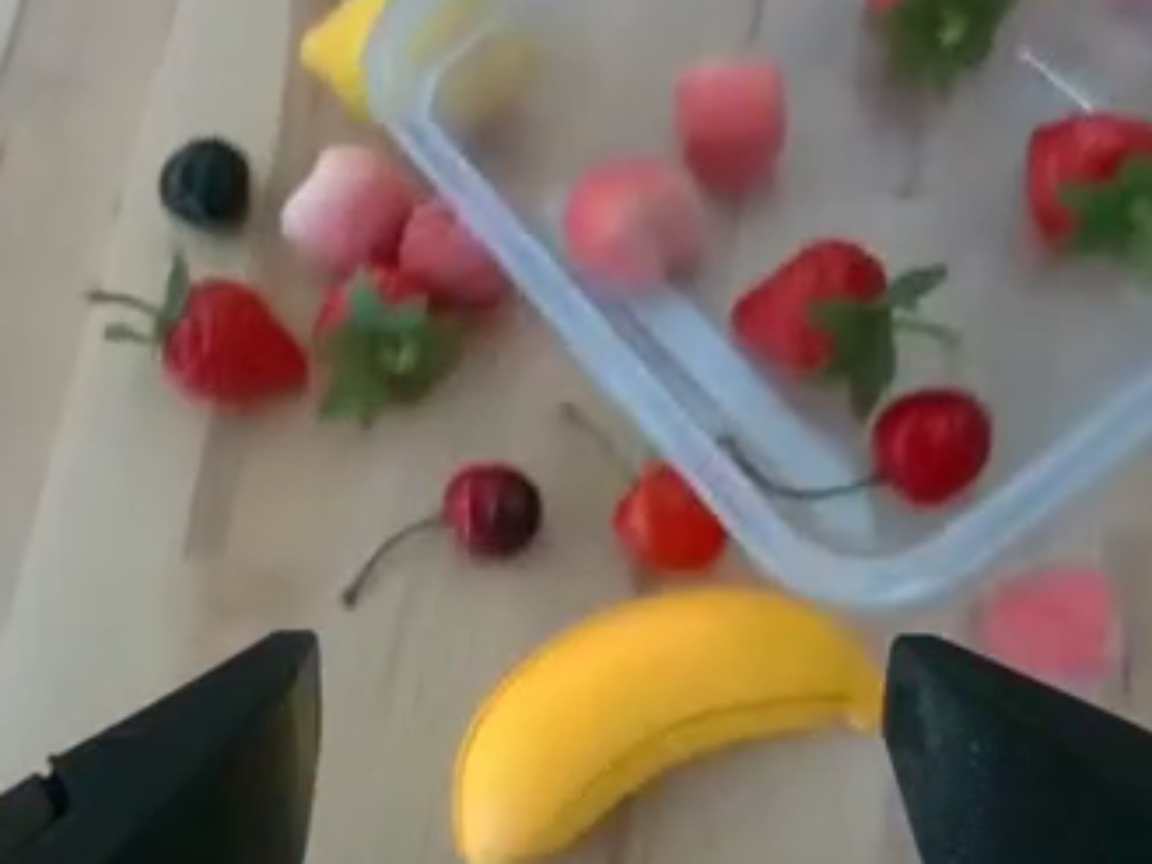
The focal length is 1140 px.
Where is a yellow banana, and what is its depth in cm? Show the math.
Location: (649, 701)
Opposite edges: (452, 784), (845, 627)
Size in the image = sqrt((845 - 452)^2 + (784 - 627)^2) = 423 px
Real size: about 8.9 cm
Distance = focal length * real size / size in the image = 1140 * 8.9 / 423 = 24.0 cm
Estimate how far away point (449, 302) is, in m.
0.285
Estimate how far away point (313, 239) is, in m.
0.284
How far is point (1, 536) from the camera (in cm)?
30.1
